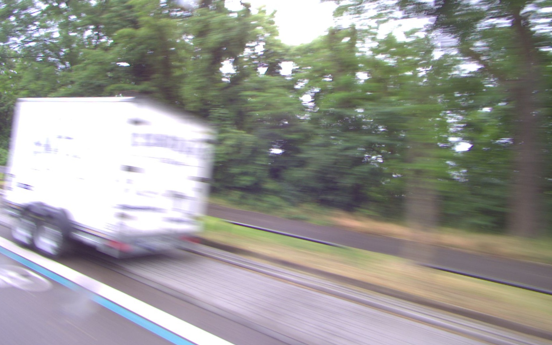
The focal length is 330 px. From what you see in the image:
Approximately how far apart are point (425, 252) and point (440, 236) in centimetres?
484

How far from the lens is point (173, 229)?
5576 mm

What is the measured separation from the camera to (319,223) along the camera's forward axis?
11.9 metres

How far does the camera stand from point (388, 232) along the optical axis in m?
10.8

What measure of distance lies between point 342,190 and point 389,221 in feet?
7.03

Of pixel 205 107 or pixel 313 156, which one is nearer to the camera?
pixel 313 156

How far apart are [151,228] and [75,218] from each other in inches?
45.4

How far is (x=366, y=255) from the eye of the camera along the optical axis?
6894 millimetres

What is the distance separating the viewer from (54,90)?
19.1m

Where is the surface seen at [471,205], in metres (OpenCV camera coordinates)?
(7.06, 1.17, 11.82)

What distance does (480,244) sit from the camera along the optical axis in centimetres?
962

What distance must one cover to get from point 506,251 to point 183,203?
888cm

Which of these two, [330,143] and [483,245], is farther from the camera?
[330,143]

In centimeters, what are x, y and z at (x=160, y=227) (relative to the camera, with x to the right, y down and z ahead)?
(-191, 88, 532)

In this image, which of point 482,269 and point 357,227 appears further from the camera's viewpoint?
point 357,227

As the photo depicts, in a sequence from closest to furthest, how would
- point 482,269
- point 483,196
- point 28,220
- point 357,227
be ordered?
point 28,220 → point 482,269 → point 357,227 → point 483,196

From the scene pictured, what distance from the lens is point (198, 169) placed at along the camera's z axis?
19.8 ft

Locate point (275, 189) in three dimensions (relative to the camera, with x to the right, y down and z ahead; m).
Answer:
(-0.03, 0.68, 13.72)

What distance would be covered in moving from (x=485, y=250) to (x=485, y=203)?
2604 mm

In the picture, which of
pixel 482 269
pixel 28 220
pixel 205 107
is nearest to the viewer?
pixel 28 220

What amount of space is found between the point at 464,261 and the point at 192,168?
23.1 ft

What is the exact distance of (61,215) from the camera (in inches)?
193

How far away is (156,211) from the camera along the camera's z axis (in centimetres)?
520
